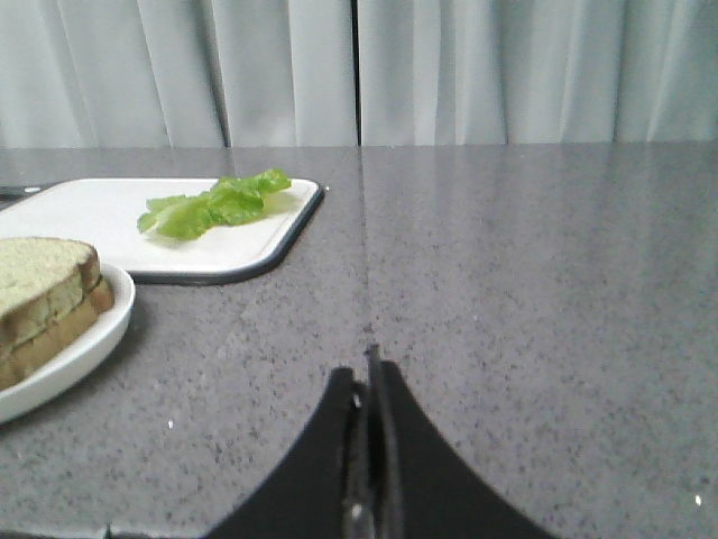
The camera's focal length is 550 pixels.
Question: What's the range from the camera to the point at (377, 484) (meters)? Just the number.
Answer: 0.089

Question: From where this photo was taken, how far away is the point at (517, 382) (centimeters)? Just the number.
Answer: 27.9

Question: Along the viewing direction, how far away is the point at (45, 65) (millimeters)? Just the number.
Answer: 785

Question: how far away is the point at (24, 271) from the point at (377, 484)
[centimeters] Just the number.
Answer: 31.3

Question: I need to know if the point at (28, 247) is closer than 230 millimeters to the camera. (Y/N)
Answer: N.

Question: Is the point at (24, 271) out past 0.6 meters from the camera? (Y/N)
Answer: N.

